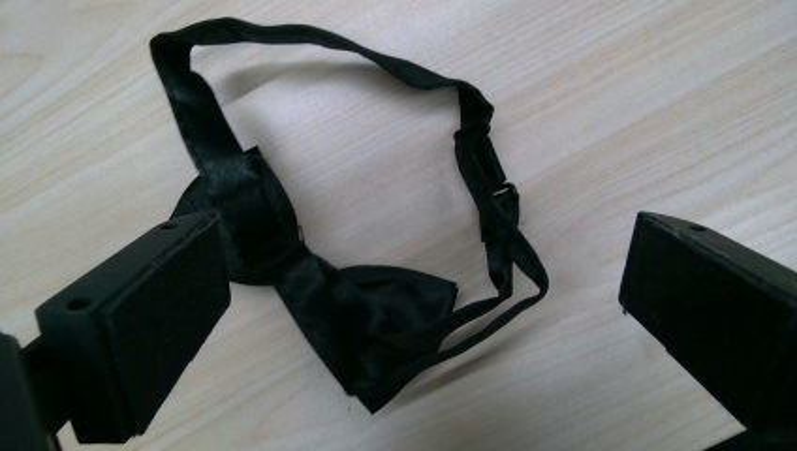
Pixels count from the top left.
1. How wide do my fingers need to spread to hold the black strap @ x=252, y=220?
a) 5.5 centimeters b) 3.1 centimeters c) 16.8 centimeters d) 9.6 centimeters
d
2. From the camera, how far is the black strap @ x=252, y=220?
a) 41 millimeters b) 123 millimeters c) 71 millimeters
b
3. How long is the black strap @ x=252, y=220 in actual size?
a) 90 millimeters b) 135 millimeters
b
